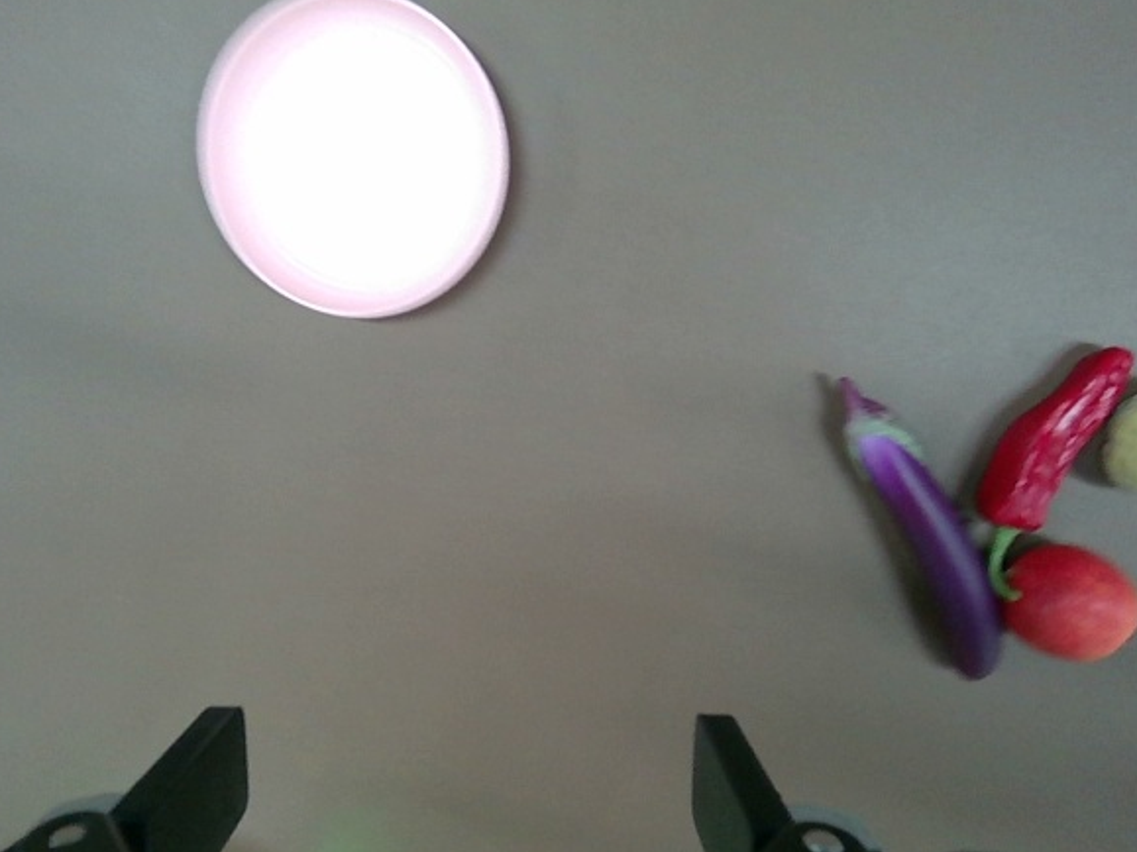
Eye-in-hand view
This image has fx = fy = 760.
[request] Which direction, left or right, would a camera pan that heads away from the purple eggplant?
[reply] left
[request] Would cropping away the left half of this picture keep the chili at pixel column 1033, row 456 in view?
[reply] yes
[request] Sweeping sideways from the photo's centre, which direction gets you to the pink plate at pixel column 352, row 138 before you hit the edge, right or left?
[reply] left
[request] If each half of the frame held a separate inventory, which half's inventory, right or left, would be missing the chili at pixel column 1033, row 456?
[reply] left
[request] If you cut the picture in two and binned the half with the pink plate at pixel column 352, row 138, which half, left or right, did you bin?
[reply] left
